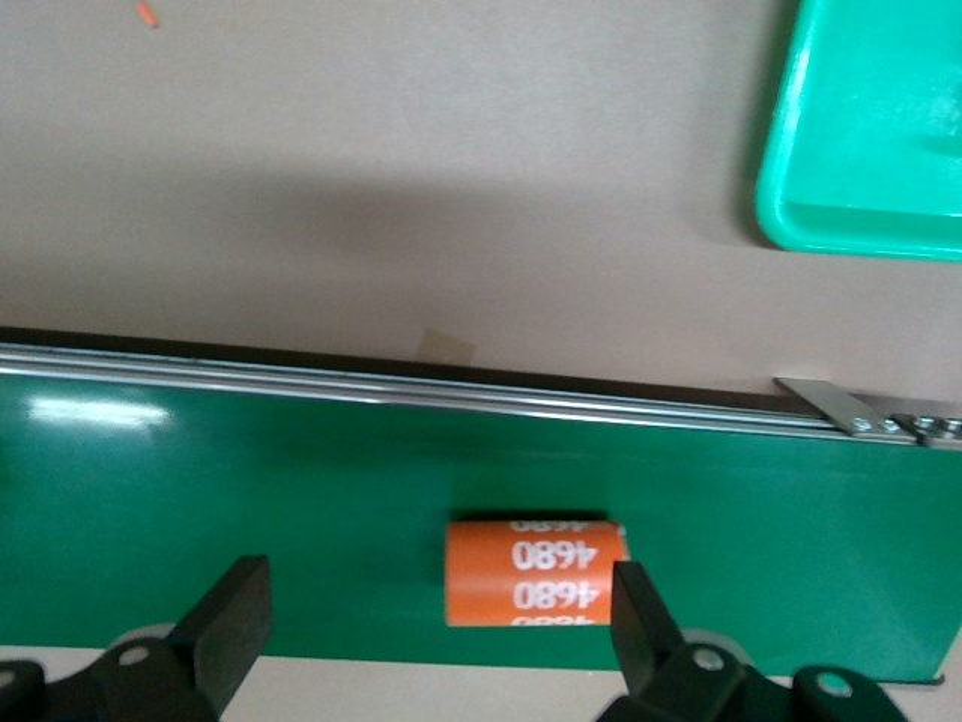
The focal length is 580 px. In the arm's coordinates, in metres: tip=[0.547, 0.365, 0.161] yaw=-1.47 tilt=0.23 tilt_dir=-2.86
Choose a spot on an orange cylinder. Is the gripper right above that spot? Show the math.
Orange cylinder: at (513, 572)
Spot straight below the gripper: (448, 427)
Gap right in the image ≈ 0.026 m
Gap up in the image ≈ -0.058 m
Image right, in the arm's axes = (cos(yaw), sin(yaw)) = (cos(-1.47), sin(-1.47)) = (0.101, -0.995)
Image up, in the arm's axes = (-sin(yaw), cos(yaw)) = (0.995, 0.101)
Move = gap right · image right + gap up · image up = 0.026 · (0.101, -0.995) + (-0.058) · (0.995, 0.101) = (-0.055, -0.032) m
Goal = tip + move = (0.547, 0.365) + (-0.055, -0.032) = (0.492, 0.333) m
Distance to move = √((-0.055)² + (-0.032)²) = 0.064 m
Lined up (within 0.02 m)? 0.064 ≥ 0.02, so no
